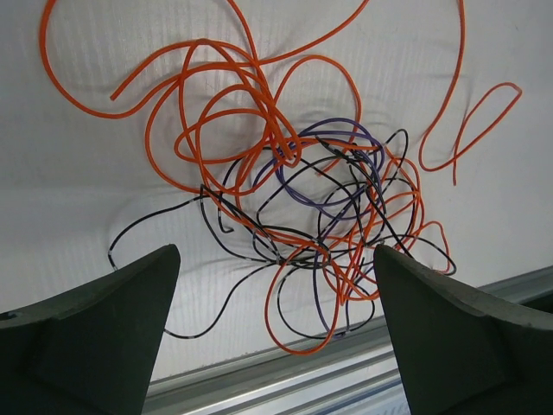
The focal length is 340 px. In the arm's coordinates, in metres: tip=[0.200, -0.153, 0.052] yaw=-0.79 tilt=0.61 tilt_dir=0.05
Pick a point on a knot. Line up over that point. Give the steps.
Knot: pixel (320, 203)
Where the gripper would land: (235, 219)
Error right in the picture ≈ 0.055 m
Error up in the picture ≈ -0.001 m
Picture right, in the arm's axes = (cos(yaw), sin(yaw)) = (cos(-0.79), sin(-0.79)) = (0.704, -0.710)
Picture up, in the arm's axes = (-sin(yaw), cos(yaw)) = (0.710, 0.704)
Move = error right · picture right + error up · picture up = 0.055 · (0.704, -0.710) + (-0.001) · (0.710, 0.704) = (0.038, -0.040) m
New position = tip + move = (0.200, -0.153) + (0.038, -0.040) = (0.238, -0.193) m
Distance to move = √(0.038² + (-0.040)²) = 0.055 m
Lined up before moving (within 0.02 m)? 0.055 ≥ 0.02, so no
